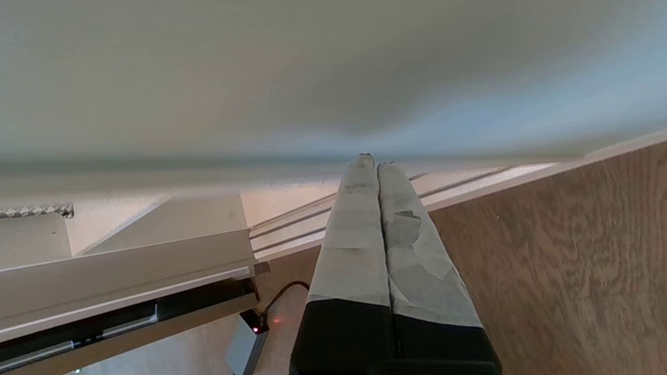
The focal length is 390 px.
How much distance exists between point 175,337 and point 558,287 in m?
1.471

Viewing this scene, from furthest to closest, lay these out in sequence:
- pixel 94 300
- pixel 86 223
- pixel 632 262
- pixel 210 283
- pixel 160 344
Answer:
1. pixel 160 344
2. pixel 210 283
3. pixel 94 300
4. pixel 86 223
5. pixel 632 262

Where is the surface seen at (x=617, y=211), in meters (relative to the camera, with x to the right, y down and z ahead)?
(0.490, 0.041, 0.661)

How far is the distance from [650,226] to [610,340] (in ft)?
0.699

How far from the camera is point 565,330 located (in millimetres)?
715

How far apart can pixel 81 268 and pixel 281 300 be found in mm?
546

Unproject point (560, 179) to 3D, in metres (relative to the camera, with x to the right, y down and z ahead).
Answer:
(0.419, -0.015, 0.712)

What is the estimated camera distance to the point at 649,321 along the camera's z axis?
63.8cm

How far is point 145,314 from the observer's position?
3.614 ft

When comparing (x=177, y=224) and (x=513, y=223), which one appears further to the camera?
(x=177, y=224)

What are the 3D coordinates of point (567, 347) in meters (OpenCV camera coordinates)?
(0.438, 0.300, 0.714)

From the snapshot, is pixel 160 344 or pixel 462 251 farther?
pixel 160 344

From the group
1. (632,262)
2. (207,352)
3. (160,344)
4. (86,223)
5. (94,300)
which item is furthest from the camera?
(160,344)

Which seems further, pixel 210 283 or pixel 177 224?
pixel 210 283

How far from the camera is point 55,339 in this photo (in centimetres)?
88.7

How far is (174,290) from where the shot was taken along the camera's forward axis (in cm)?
107.3

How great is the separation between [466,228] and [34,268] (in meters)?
0.909

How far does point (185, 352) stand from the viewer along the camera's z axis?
1.570 metres

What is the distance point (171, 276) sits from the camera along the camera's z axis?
101.0cm

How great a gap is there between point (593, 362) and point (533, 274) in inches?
7.04

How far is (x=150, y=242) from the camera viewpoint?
979mm

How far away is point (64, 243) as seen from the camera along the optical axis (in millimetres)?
835

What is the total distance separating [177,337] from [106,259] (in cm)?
83.4
